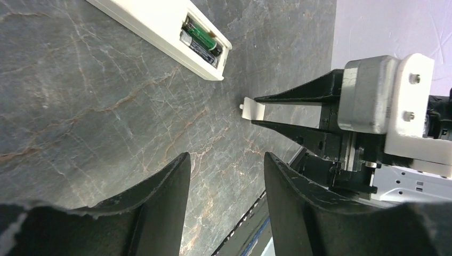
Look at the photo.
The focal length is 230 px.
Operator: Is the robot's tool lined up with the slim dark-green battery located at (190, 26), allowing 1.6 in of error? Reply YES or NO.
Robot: NO
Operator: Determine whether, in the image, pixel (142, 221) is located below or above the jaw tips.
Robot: below
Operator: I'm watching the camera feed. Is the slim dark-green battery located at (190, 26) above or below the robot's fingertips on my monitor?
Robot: above
